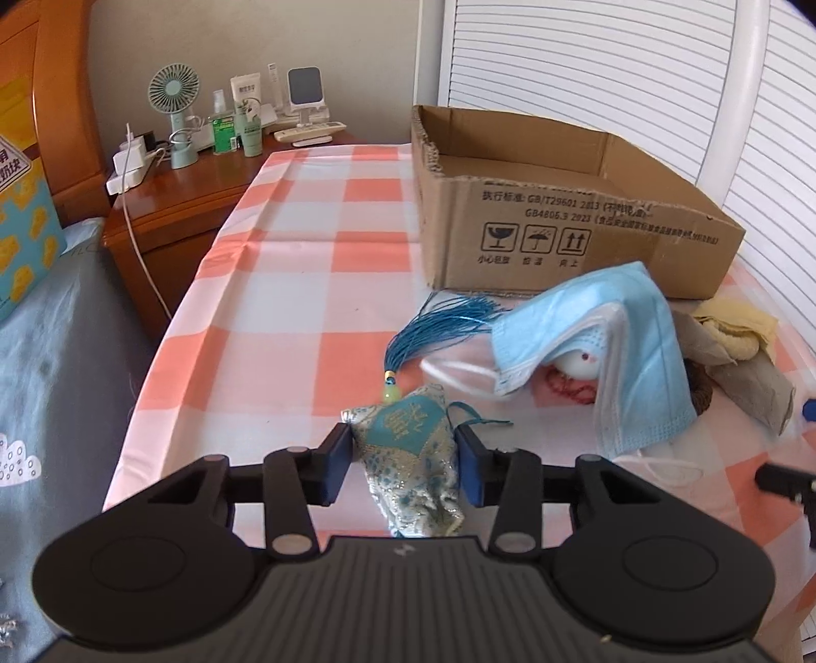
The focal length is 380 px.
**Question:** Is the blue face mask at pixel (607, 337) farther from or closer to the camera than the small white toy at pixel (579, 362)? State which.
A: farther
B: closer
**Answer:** B

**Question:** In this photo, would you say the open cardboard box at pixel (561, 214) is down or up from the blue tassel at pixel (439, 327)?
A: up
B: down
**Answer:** A

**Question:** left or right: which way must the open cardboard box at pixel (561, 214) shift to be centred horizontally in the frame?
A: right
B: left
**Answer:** B

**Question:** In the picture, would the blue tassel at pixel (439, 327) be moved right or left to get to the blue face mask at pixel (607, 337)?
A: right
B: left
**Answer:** A

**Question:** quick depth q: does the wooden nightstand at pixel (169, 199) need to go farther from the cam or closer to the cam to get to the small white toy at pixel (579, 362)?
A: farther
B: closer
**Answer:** B

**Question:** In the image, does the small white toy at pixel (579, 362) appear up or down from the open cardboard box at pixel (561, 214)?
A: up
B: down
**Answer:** B

